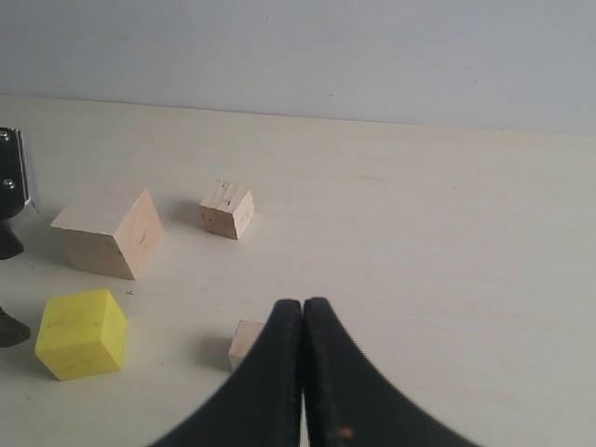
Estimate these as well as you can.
[request] Based on the wrist camera, what up or down move of the end effector aligns it with the yellow cube at pixel x=81, y=337, in mm?
[reply] 189 mm down
[request] What left-right shift would put the TCP in line with the pale wood cube at pixel x=228, y=205, in mm?
[reply] 79 mm left
[request] What depth does the camera see the yellow cube at pixel x=81, y=337 at, in mm?
[reply] roughly 426 mm
[request] What distance separates the pale wood cube at pixel x=228, y=205 from the camera, in mm?
[reply] roughly 556 mm
[request] In this wrist-cam shot, is the yellow cube at pixel x=81, y=337 right of the fingers? (Y/N)
[reply] N
